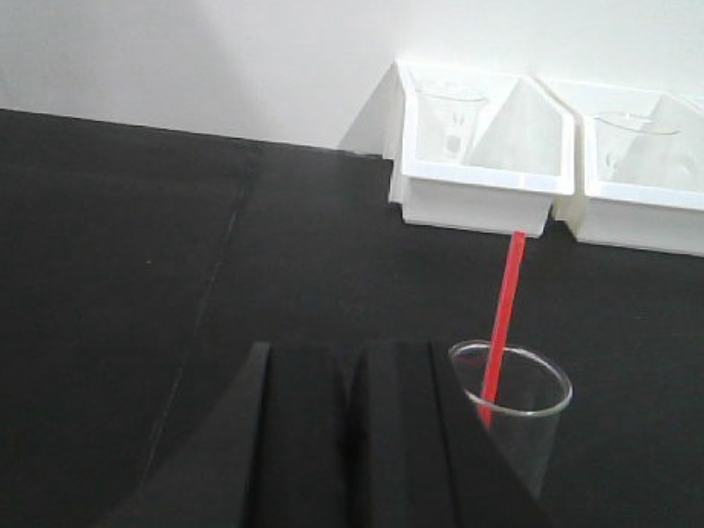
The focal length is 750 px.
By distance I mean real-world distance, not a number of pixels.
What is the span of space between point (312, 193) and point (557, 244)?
0.232 meters

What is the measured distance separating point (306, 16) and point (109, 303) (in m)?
0.440

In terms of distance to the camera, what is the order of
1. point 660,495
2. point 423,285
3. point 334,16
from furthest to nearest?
point 334,16, point 423,285, point 660,495

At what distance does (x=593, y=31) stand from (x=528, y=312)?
0.411 m

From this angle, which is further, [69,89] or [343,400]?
[69,89]

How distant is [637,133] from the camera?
2.291 ft

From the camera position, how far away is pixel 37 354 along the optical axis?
1.436 feet

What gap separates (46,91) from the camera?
833 millimetres

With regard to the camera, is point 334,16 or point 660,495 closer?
point 660,495

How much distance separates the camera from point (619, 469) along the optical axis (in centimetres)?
41.7

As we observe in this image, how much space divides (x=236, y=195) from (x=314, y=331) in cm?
23.8

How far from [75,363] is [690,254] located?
21.47 inches

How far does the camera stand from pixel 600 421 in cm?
45.3

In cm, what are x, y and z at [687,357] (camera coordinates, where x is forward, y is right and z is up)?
(53.5, 23.3, -6.4)

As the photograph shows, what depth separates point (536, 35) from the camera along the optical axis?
819 mm

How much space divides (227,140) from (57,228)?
0.946 feet

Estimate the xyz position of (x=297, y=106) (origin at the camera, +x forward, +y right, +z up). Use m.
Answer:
(0.848, -0.062, 0.180)

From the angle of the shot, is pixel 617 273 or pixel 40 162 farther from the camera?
pixel 40 162

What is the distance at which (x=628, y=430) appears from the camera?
448 mm

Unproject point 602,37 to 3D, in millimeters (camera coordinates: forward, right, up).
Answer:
(821, 277, 250)

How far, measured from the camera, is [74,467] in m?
0.364

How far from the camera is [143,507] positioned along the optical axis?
0.251 ft

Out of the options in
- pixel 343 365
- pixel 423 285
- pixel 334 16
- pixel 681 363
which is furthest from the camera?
pixel 334 16
